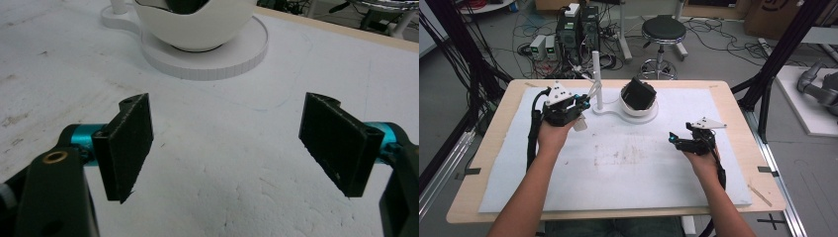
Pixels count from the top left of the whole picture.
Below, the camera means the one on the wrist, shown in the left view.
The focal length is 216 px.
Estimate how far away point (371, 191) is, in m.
0.155
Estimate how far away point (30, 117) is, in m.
0.202
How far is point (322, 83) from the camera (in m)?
0.234
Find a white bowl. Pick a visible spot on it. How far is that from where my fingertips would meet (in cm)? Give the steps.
Where the fingertips would meet: at (226, 131), depth ≈ 11.2 cm
White bowl: at (195, 22), depth ≈ 19.6 cm
Ahead = object depth - fingertip depth = 19.6 - 11.2 = 8.4 cm
Right of the fingertips ≈ -2.2 cm
Down from the fingertips ≈ -9.4 cm
Straight-line distance = √(ahead² + right² + down²) = √(8.4² + (-2.2)² + (-9.4)²) = 12.8 cm
